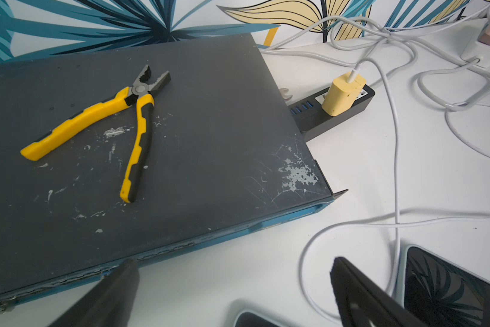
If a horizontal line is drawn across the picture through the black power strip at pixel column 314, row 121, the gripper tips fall below it.
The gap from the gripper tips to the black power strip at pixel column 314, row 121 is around 9.3 in.
